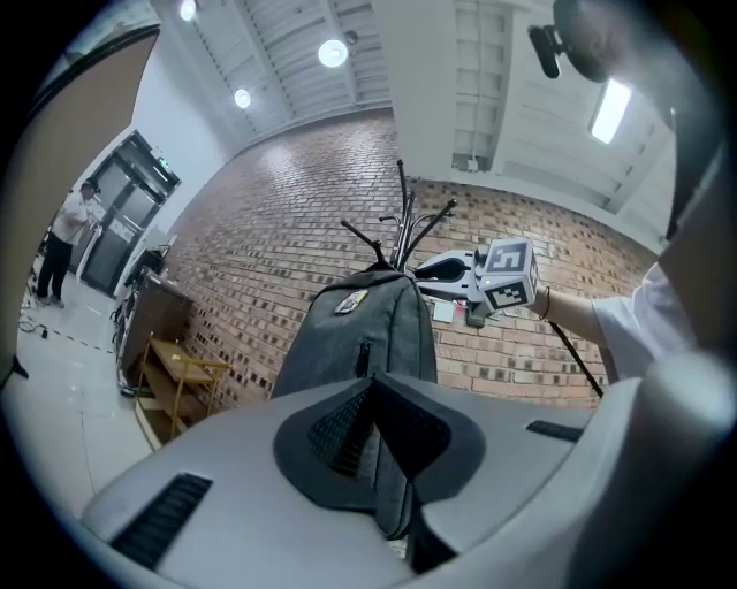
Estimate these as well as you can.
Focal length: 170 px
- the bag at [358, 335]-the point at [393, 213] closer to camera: bag at [358, 335]
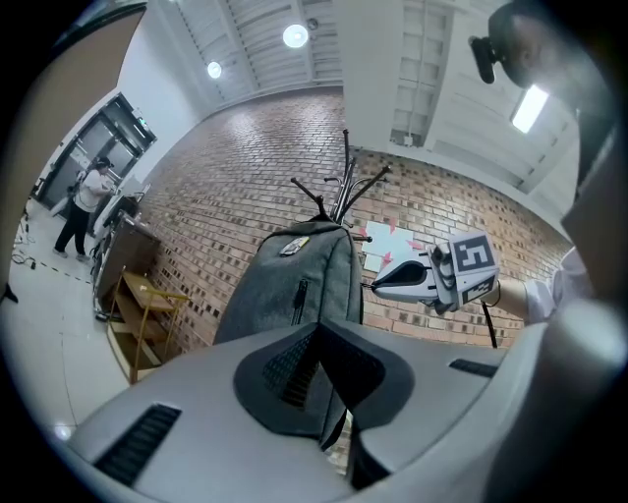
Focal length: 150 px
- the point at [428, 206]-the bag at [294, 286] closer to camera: bag at [294, 286]
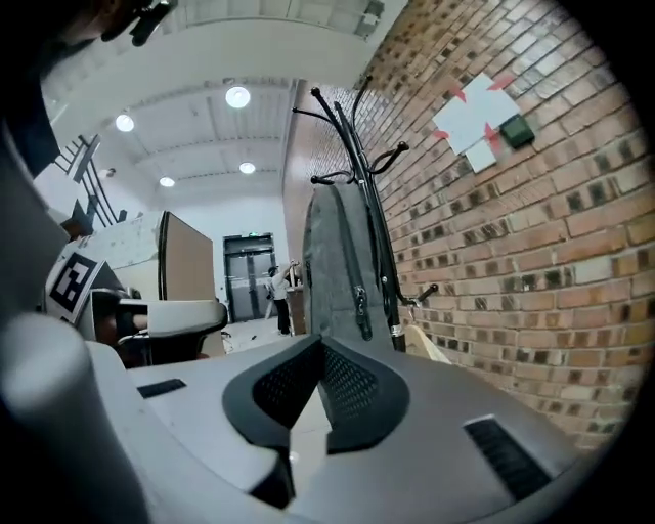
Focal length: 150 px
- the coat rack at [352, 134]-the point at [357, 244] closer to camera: point at [357, 244]
